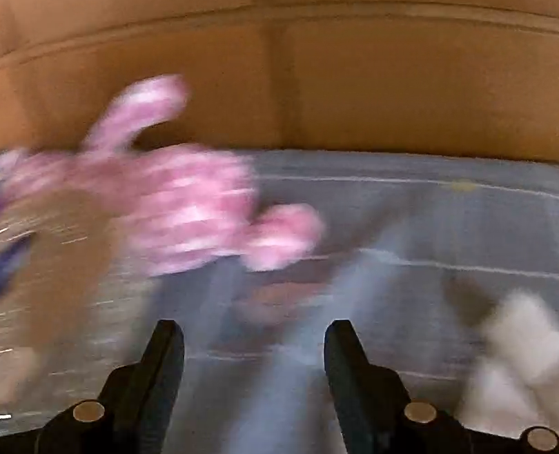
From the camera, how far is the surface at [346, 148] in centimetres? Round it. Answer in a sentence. The camera is separated from the surface at [346, 148] by 50 centimeters.
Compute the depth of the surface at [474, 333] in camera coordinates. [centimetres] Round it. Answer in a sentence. The distance between the lens and the surface at [474, 333] is 29 centimeters.
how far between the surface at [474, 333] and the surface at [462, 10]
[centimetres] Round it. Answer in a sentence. The 3D distance between the surface at [474, 333] and the surface at [462, 10] comes to 31 centimeters.
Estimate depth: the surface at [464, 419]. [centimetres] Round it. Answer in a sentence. The z-distance from the camera to the surface at [464, 419] is 24 centimeters.
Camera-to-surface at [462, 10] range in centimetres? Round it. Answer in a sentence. Looking through the camera, the surface at [462, 10] is about 36 centimeters away.
